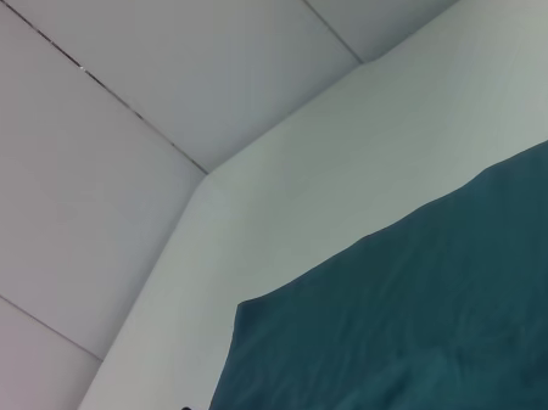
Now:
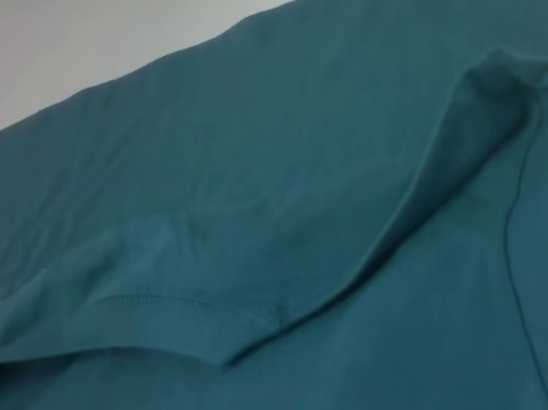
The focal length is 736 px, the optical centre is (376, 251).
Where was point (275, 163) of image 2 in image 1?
[520, 296]
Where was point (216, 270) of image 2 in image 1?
[481, 389]
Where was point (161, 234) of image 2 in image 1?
[435, 358]
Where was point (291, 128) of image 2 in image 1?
[530, 265]
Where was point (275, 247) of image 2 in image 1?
[526, 369]
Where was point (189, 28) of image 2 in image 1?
[440, 180]
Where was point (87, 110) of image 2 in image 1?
[367, 254]
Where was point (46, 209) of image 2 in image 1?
[346, 339]
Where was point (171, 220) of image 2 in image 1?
[441, 347]
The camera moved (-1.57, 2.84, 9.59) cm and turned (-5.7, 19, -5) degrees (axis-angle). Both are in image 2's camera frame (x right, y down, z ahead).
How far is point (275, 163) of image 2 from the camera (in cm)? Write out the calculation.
In image 1: (520, 296)
Lens distortion: small
With the camera's turn undone = (520, 296) rotated by (5.7, -19, 5) degrees = (272, 224)
Shift in y = 224 - 163 = 61 px
Pixels from centre = 224 - 251 = -27 px
Depth = (focal length * move down - pixels from centre * move ahead) / shift = (736 * 2.84 - (-27) * 9.59) / 61 = (2090.24 - (-258.93)) / 61 = 2349.17 / 61 = 38.5 cm
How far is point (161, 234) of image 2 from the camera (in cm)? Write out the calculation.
In image 1: (435, 358)
Lens distortion: small
With the camera's turn undone = (435, 358) rotated by (5.7, -19, 5) degrees = (181, 280)
Shift in y = 280 - 234 = 46 px
Pixels from centre = 280 - 251 = 29 px
Depth = (focal length * move down - pixels from centre * move ahead) / shift = (736 * 2.84 - 29 * 9.59) / 46 = (2090.24 - 278.11) / 46 = 1812.13 / 46 = 39.4 cm
